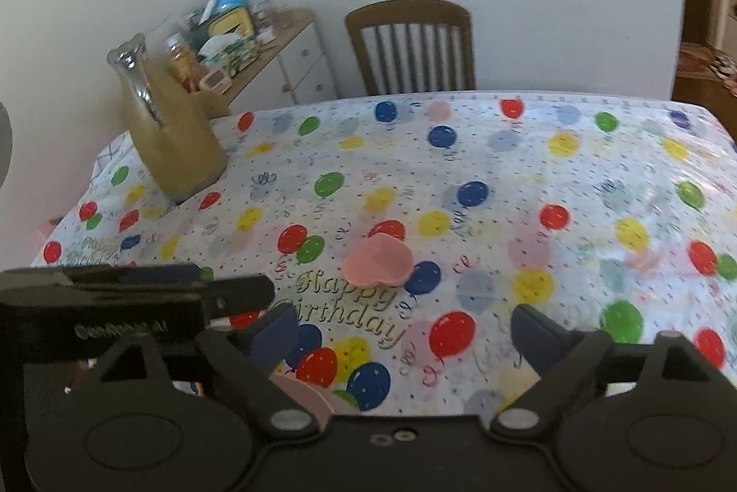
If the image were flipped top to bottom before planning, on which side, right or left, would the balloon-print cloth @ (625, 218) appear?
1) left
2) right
2
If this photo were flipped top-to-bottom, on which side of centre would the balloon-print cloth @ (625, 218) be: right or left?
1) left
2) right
2
